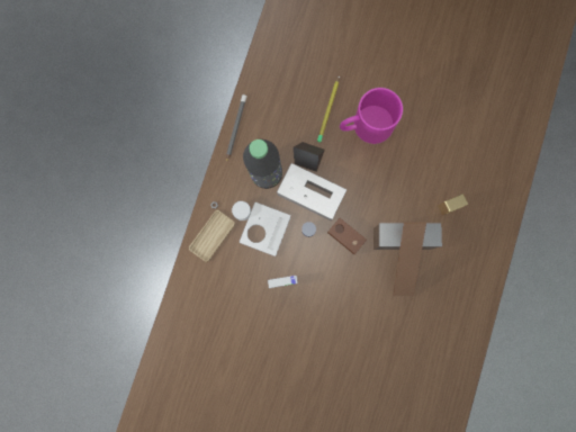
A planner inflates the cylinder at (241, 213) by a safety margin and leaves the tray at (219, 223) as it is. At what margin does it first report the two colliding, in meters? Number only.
0.009
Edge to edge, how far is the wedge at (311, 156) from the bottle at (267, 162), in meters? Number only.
0.027
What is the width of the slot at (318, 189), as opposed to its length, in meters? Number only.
0.016
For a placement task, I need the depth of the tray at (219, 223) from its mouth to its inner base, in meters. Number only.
0.008
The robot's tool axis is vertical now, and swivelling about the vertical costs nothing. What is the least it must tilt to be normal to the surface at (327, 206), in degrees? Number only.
0
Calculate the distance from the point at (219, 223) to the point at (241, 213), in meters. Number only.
0.058
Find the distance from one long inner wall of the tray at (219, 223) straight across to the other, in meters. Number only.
0.045
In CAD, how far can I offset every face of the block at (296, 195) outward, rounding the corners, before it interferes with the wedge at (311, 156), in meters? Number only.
0.008
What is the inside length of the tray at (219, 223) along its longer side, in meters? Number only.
0.096
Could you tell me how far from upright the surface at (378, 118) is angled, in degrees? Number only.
90
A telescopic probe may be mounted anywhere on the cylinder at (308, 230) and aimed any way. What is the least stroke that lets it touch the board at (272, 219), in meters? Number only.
0.030
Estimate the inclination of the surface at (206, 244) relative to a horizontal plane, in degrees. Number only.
0
